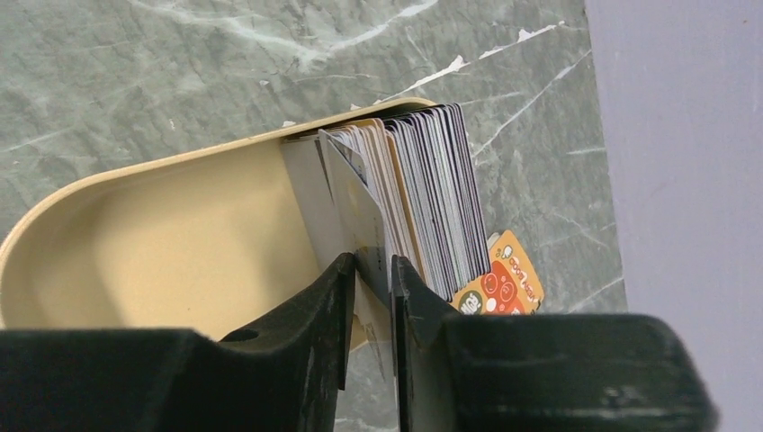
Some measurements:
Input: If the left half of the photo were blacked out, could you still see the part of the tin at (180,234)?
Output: no
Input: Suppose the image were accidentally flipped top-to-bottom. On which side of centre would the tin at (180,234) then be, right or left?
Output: left
